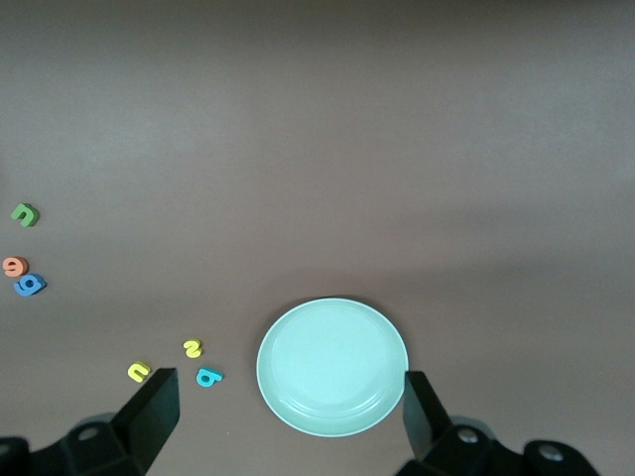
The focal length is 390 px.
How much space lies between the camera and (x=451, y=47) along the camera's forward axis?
449 millimetres

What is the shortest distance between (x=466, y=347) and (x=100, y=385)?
1.669 ft

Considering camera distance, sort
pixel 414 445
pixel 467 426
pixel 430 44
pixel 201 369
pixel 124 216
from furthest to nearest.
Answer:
pixel 201 369, pixel 124 216, pixel 430 44, pixel 414 445, pixel 467 426

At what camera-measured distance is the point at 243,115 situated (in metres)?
0.463

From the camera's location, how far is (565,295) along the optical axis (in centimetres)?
50.5

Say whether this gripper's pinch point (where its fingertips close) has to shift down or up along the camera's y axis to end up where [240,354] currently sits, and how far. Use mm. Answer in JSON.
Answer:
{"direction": "down", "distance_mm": 97}

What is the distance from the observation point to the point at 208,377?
524 mm

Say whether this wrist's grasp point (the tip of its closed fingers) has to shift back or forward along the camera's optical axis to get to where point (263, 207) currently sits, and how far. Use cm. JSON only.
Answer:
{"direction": "forward", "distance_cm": 32.0}

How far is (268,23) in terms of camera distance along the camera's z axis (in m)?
0.445

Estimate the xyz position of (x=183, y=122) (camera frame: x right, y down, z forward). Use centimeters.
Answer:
(-16.6, -14.3, 46.5)

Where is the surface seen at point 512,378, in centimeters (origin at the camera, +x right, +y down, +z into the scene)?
(26.7, 19.2, 52.8)

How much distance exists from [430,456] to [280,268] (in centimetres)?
41.0

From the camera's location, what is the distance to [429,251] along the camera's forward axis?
1.622ft

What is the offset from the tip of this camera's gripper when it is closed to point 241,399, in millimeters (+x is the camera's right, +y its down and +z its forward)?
(-99, 163, 371)

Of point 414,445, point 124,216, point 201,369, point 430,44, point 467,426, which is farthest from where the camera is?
point 201,369

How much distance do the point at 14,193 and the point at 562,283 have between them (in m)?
0.716

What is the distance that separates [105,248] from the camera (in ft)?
1.621

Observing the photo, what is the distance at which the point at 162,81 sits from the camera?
45.6 cm

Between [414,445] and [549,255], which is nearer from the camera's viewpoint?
[414,445]

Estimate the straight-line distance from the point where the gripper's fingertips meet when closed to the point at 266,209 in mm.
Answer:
340

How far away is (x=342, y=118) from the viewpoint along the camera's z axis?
1.522 ft

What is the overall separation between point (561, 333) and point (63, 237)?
2.200 ft

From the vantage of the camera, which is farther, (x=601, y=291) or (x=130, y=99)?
(x=601, y=291)

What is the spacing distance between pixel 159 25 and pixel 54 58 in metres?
0.133

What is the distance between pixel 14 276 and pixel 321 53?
1.582 feet

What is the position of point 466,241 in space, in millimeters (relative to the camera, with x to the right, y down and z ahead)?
(189, 2, 492)
